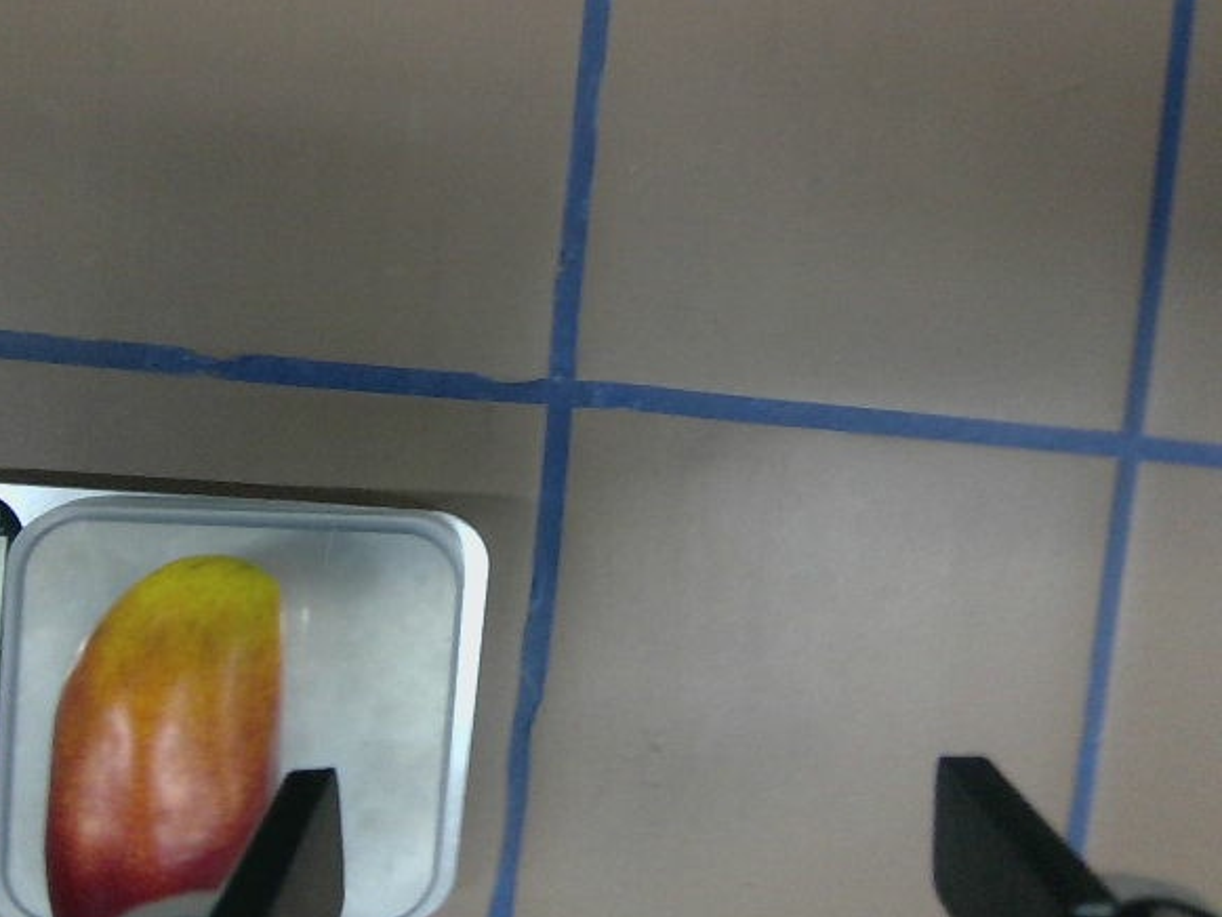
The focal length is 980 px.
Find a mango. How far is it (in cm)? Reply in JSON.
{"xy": [163, 777], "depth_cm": 28.6}
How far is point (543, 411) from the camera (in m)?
0.37
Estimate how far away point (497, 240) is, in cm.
36.7
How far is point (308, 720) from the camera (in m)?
0.33
